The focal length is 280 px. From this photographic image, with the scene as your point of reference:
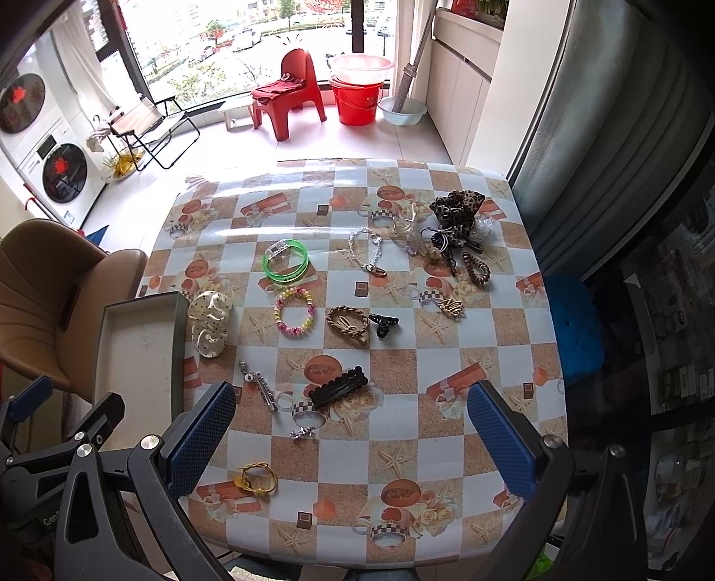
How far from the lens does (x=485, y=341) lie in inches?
15.00

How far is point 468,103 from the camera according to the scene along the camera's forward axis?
2.890ft

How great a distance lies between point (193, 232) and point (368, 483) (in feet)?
1.79

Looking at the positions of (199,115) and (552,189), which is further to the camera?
(199,115)

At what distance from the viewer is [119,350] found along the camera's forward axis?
0.38 m

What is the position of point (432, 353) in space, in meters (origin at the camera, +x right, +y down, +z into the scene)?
(0.118, 0.069, 0.377)

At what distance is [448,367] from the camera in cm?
36.9

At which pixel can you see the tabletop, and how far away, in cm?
(447, 452), 31.9 cm

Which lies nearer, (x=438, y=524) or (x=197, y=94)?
(x=438, y=524)

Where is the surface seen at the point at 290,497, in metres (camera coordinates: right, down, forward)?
(-0.080, 0.258, 0.297)

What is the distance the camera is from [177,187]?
4.516 ft

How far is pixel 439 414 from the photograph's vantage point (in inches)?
13.46

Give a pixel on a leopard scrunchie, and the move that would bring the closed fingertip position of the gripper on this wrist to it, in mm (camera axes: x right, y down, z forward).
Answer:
(457, 209), offset (183, -202, 300)

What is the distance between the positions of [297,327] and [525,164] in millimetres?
559

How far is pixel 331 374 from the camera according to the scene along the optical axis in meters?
0.37

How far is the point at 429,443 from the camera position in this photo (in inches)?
12.83

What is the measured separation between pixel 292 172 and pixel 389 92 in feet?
5.52

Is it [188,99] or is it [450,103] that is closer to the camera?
[450,103]

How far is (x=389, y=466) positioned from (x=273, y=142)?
5.917 feet
